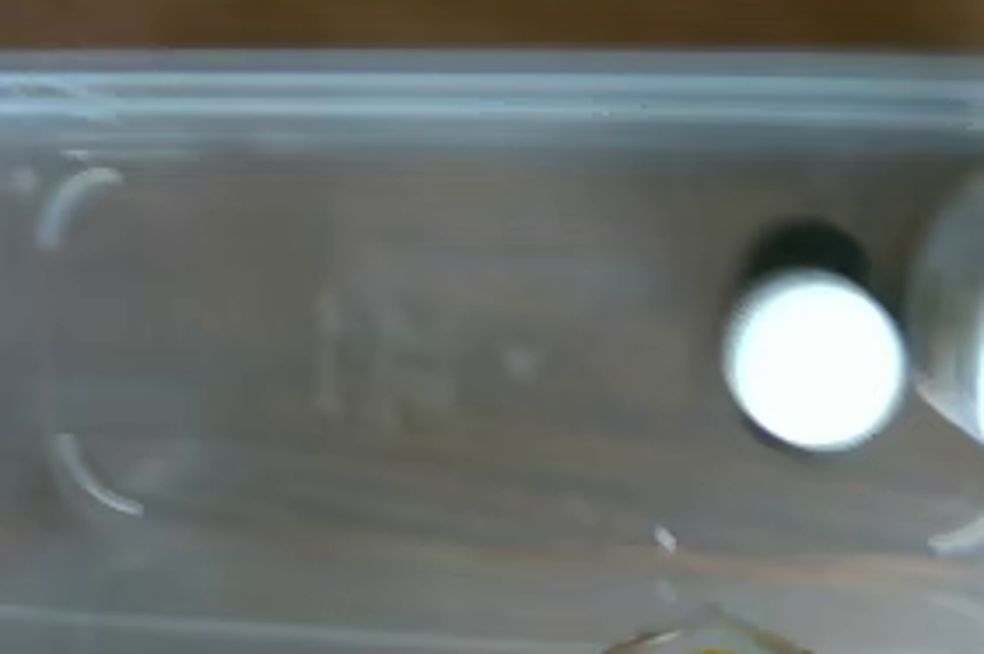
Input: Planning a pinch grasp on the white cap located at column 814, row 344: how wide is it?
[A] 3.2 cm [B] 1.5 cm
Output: A
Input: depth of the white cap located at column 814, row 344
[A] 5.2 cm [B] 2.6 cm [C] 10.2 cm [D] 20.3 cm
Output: D
